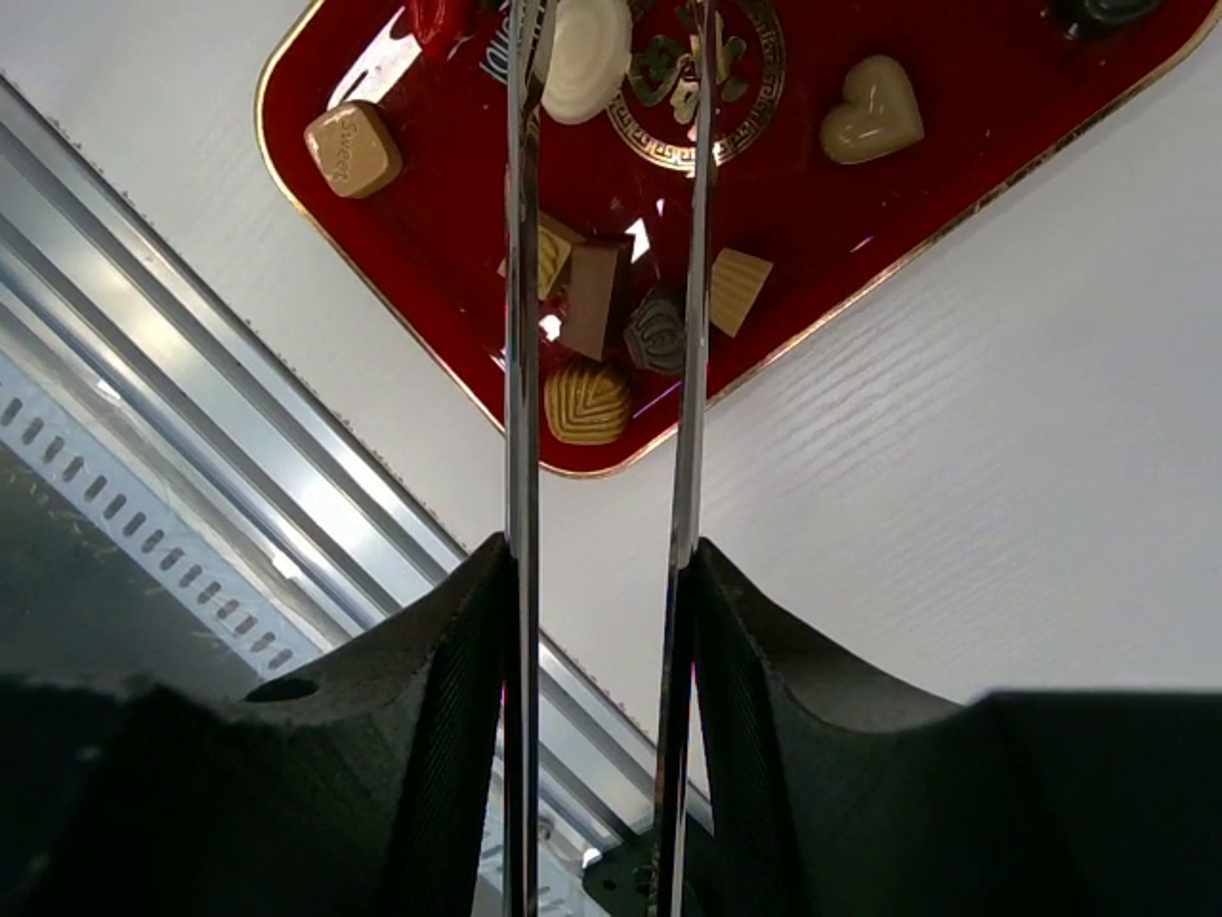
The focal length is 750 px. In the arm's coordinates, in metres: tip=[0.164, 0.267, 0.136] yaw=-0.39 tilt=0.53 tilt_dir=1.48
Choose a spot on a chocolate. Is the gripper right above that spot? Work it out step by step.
Chocolate: at (655, 325)
Spot straight below the gripper: (663, 390)
Gap right in the picture ~ -0.001 m
Gap up in the picture ~ 0.023 m
Picture right, in the arm's axes = (cos(yaw), sin(yaw)) = (cos(-0.39), sin(-0.39)) = (0.925, -0.380)
Picture up, in the arm's axes = (-sin(yaw), cos(yaw)) = (0.380, 0.925)
Move = gap right * picture right + gap up * picture up = -0.001 * (0.925, -0.380) + 0.023 * (0.380, 0.925) = (0.008, 0.022) m
Target = tip + move = (0.164, 0.267) + (0.008, 0.022) = (0.172, 0.289) m
Length of the move = sqrt(0.008**2 + 0.022**2) = 0.023 m
Lined up (within 0.02 m)? 0.023 >= 0.02, so no
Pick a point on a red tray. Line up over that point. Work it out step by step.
Red tray: at (1007, 86)
Spot straight below the gripper: (663, 390)
Gap right in the picture ~ 0.095 m
Gap up in the picture ~ 0.093 m
Picture right, in the arm's axes = (cos(yaw), sin(yaw)) = (cos(-0.39), sin(-0.39)) = (0.925, -0.380)
Picture up, in the arm's axes = (-sin(yaw), cos(yaw)) = (0.380, 0.925)
Move = gap right * picture right + gap up * picture up = 0.095 * (0.925, -0.380) + 0.093 * (0.380, 0.925) = (0.123, 0.050) m
Target = tip + move = (0.164, 0.267) + (0.123, 0.050) = (0.287, 0.317) m
Length of the move = sqrt(0.123**2 + 0.050**2) = 0.133 m
Lined up before the move (within 0.02 m)? 0.133 >= 0.02, so no
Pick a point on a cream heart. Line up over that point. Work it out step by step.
Cream heart: at (875, 123)
Spot straight below the gripper: (663, 390)
Gap right in the picture ~ 0.059 m
Gap up in the picture ~ 0.083 m
Picture right, in the arm's axes = (cos(yaw), sin(yaw)) = (cos(-0.39), sin(-0.39)) = (0.925, -0.380)
Picture up, in the arm's axes = (-sin(yaw), cos(yaw)) = (0.380, 0.925)
Move = gap right * picture right + gap up * picture up = 0.059 * (0.925, -0.380) + 0.083 * (0.380, 0.925) = (0.086, 0.054) m
Target = tip + move = (0.164, 0.267) + (0.086, 0.054) = (0.250, 0.321) m
Length of the move = sqrt(0.086**2 + 0.054**2) = 0.102 m
Lined up before the move (within 0.02 m)? 0.102 >= 0.02, so no
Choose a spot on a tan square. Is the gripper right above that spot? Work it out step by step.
Tan square: at (739, 276)
Spot straight below the gripper: (663, 390)
Gap right in the picture ~ 0.024 m
Gap up in the picture ~ 0.040 m
Picture right, in the arm's axes = (cos(yaw), sin(yaw)) = (cos(-0.39), sin(-0.39)) = (0.925, -0.380)
Picture up, in the arm's axes = (-sin(yaw), cos(yaw)) = (0.380, 0.925)
Move = gap right * picture right + gap up * picture up = 0.024 * (0.925, -0.380) + 0.040 * (0.380, 0.925) = (0.037, 0.028) m
Target = tip + move = (0.164, 0.267) + (0.037, 0.028) = (0.201, 0.295) m
Length of the move = sqrt(0.037**2 + 0.028**2) = 0.046 m
Lined up (within 0.02 m)? 0.046 >= 0.02, so no
